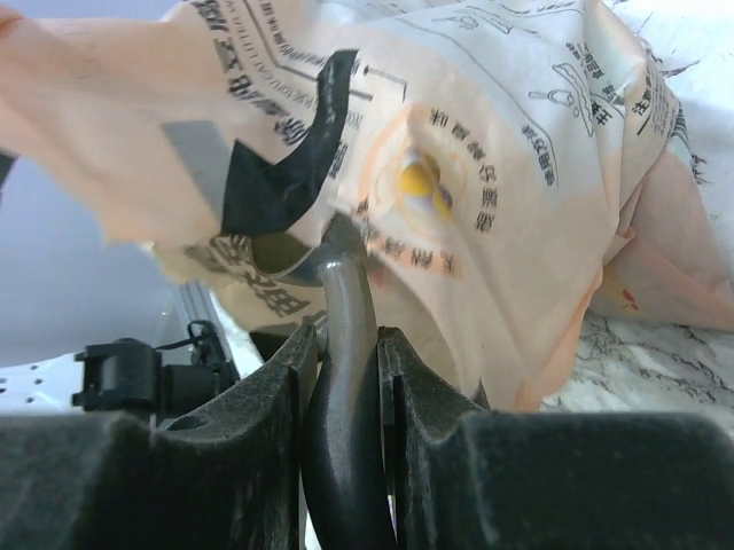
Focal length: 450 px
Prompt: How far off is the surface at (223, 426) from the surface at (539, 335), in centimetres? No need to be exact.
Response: Looks like 11 centimetres.

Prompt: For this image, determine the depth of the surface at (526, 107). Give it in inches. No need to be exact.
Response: It's about 5 inches away.

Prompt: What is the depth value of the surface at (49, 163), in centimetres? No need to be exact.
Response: Approximately 11 centimetres.

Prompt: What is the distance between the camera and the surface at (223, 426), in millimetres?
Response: Maybe 69 millimetres.

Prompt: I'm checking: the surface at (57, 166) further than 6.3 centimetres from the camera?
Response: yes

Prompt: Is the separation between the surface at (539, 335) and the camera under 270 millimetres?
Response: yes

